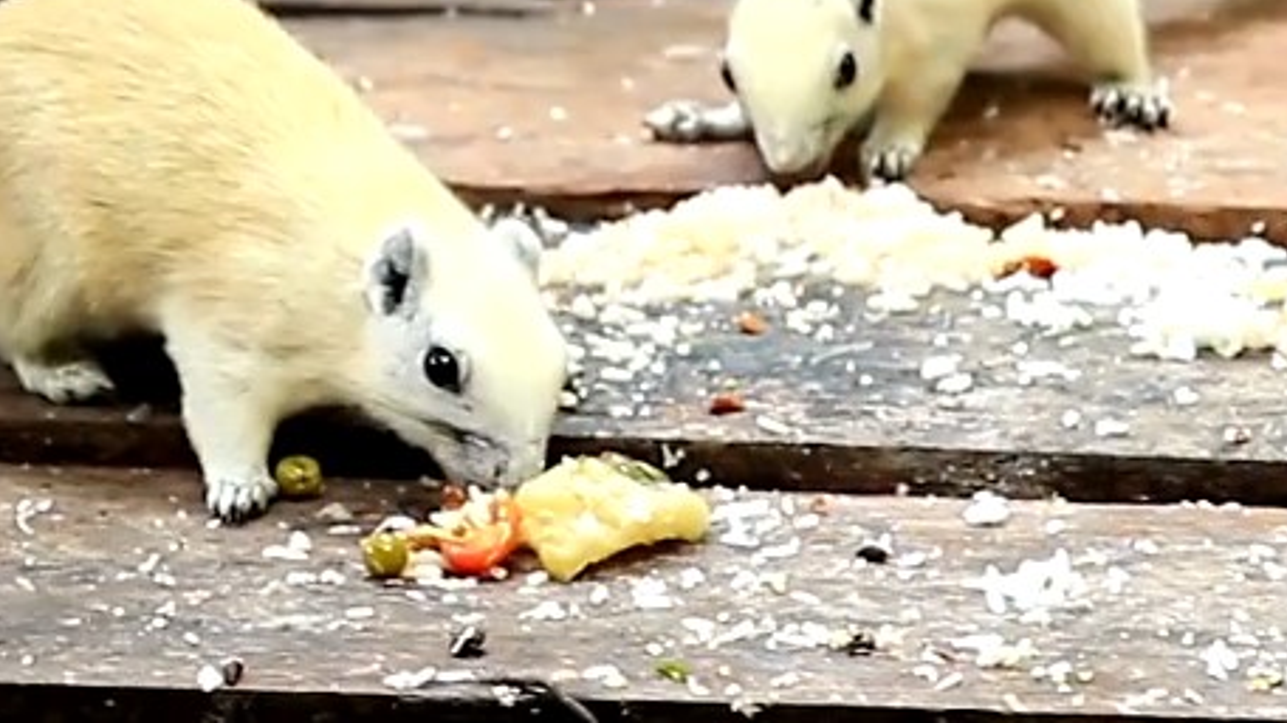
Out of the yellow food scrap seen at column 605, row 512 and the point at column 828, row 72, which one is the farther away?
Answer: the point at column 828, row 72
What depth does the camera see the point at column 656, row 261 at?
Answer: 1.28 m
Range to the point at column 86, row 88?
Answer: 1.21 m
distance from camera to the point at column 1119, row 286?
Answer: 1.26 m
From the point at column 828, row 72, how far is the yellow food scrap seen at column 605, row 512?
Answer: 0.24 m
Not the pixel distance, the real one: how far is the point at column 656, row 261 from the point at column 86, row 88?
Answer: 0.17 m
